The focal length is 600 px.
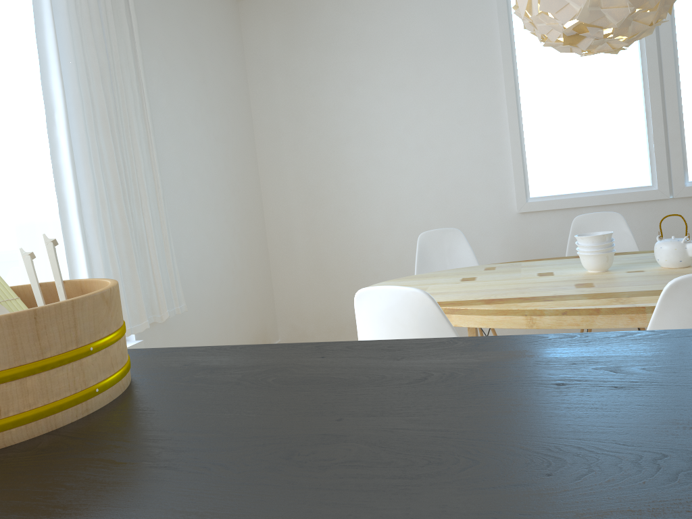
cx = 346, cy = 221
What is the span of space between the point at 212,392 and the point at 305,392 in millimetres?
125

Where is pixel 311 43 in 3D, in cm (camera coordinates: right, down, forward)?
(-25, -131, 441)

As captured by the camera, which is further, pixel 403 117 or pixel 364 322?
pixel 403 117

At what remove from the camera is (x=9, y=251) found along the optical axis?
2.47m

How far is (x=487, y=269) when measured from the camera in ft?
9.37

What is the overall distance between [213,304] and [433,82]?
2.12m

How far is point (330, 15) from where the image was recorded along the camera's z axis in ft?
14.3

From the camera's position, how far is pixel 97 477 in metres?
0.53

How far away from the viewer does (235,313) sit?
406 centimetres

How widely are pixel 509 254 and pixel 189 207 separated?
2160 mm

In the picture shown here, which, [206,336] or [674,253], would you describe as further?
[206,336]

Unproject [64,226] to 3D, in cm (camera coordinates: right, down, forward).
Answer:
(-123, 2, 261)

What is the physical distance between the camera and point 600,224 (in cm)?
332

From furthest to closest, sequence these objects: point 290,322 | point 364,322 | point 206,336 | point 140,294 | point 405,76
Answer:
point 290,322
point 405,76
point 206,336
point 140,294
point 364,322

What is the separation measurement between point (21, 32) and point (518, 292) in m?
2.39

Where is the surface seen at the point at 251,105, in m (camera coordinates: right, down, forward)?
(-0.73, -0.89, 4.59)

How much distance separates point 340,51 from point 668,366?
3.98 m

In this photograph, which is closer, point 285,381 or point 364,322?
point 285,381

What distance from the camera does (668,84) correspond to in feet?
12.2

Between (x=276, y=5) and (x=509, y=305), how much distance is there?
3.26 metres

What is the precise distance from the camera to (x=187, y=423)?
64cm

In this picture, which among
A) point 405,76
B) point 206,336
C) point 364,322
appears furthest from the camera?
point 405,76

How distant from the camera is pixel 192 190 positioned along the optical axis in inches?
145
